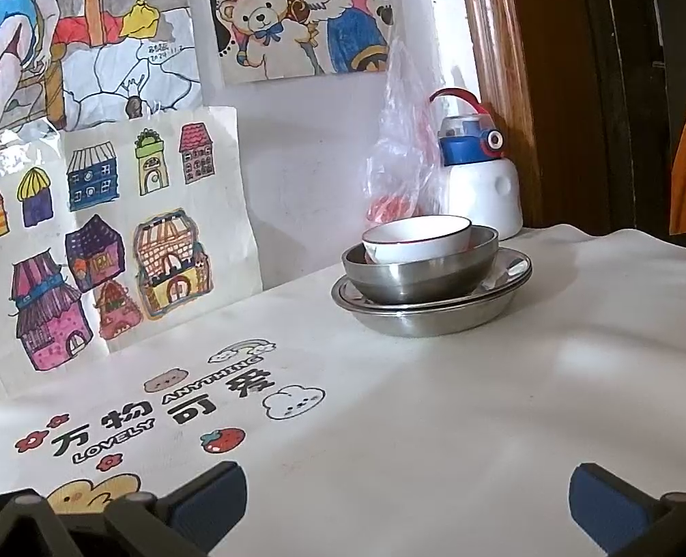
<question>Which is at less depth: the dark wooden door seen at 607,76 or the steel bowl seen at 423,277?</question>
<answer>the steel bowl</answer>
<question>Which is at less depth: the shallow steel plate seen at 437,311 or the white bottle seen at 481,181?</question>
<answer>the shallow steel plate</answer>
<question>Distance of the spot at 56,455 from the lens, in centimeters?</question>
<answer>around 30.0 cm</answer>
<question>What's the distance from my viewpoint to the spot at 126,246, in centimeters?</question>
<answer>around 48.9 cm</answer>
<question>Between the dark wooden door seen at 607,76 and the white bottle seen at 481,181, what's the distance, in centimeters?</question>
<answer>around 37.2 cm</answer>
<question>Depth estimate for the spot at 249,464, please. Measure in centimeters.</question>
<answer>around 25.9 cm</answer>
